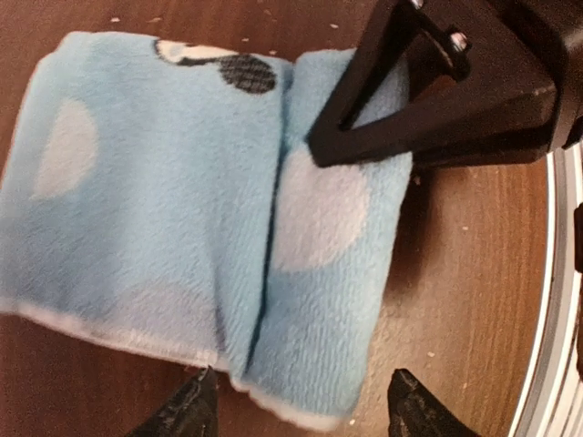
**Question:** Hey, is the blue towel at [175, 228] within 10 cm of your fingertips right now? (yes/no)
**Answer:** Yes.

